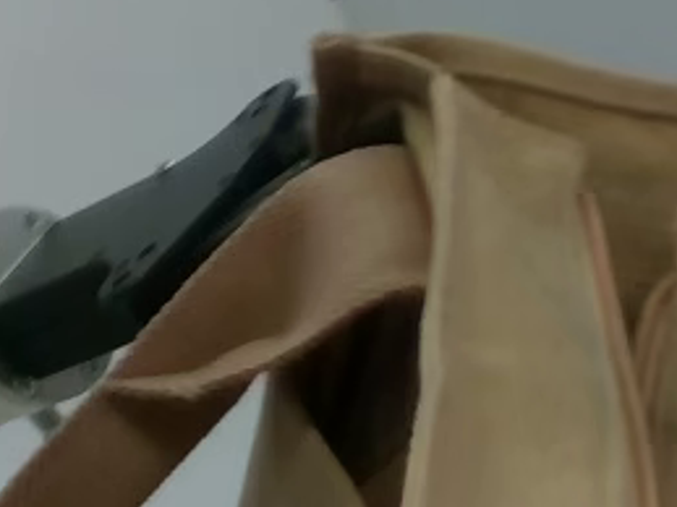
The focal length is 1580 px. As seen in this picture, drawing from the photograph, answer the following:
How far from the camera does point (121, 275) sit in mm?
358

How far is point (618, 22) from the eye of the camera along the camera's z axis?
800 mm

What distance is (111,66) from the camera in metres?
0.94

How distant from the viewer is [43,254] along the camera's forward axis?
15.67 inches

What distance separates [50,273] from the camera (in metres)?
0.39

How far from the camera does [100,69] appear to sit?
93.9 centimetres

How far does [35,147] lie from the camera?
923 mm
